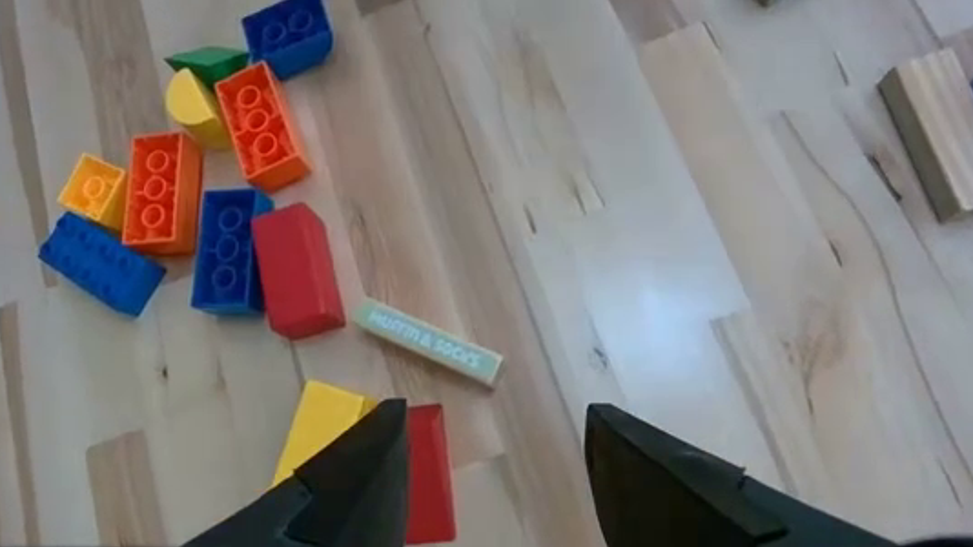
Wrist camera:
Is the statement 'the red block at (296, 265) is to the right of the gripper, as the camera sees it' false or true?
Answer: false
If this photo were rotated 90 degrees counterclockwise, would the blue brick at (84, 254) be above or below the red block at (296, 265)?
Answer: below
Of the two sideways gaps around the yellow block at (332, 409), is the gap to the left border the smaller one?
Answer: yes
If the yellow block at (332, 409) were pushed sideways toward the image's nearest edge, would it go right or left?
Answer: left
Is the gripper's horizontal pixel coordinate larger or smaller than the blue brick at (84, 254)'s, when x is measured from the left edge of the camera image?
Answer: larger
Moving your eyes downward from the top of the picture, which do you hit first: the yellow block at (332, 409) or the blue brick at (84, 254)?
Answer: the blue brick
